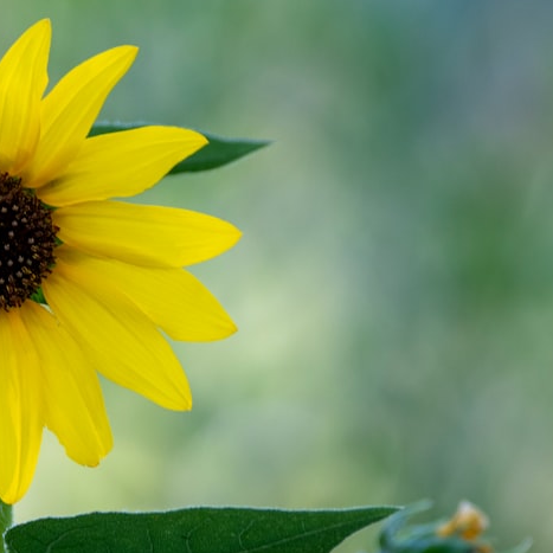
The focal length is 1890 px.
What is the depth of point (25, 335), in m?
0.294
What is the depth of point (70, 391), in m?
0.287
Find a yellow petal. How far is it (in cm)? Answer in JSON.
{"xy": [6, 403], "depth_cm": 28.8}
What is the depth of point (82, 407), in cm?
28.6
